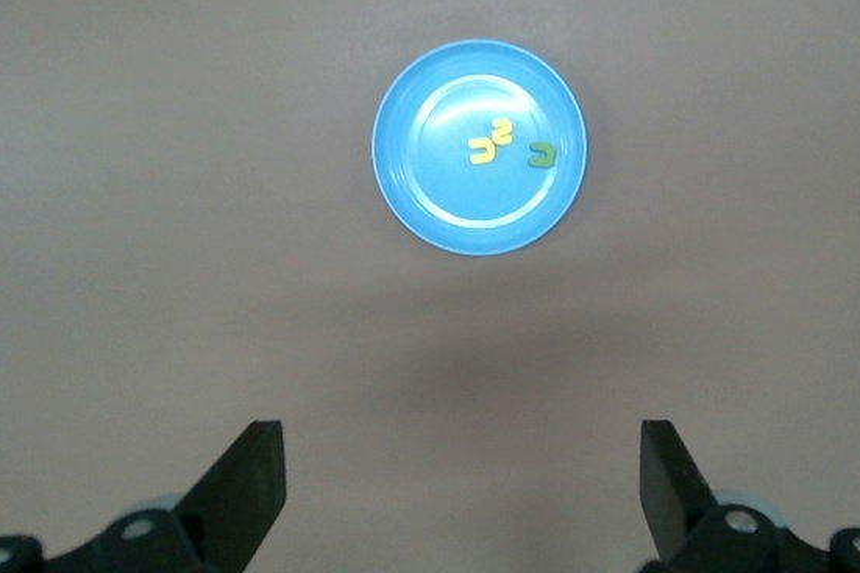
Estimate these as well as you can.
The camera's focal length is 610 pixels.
Query: For my lab report, what is the width of the blue plate? No need to be exact.
Result: I'd say 197 millimetres.
